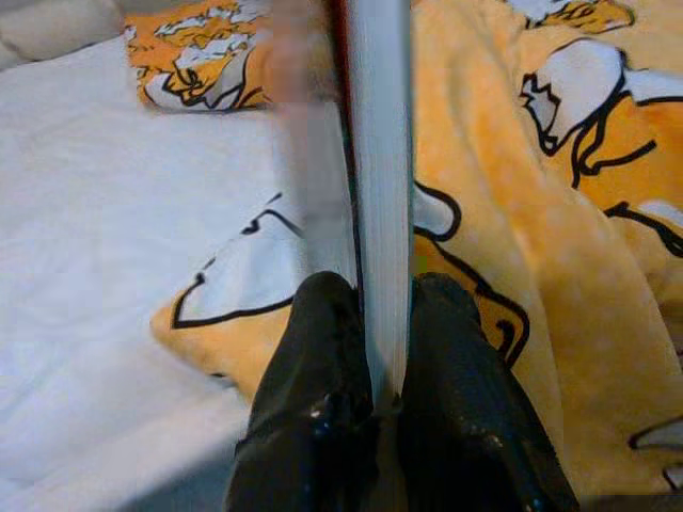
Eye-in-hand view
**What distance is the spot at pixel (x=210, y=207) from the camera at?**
The depth is 42.8 cm.

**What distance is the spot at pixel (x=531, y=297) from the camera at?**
The depth is 26.8 cm.

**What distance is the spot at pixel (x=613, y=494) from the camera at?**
The depth is 37.8 cm.

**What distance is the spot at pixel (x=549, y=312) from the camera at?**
The depth is 28.3 cm.

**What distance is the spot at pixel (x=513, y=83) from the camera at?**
The depth is 38.0 cm.

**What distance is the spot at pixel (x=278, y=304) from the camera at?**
The depth is 28.3 cm.

